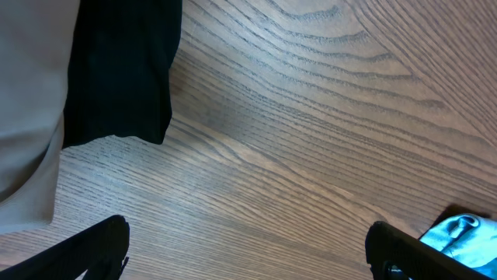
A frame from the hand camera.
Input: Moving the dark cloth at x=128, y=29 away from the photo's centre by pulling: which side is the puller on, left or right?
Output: left
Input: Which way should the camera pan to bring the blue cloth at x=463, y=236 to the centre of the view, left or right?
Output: right
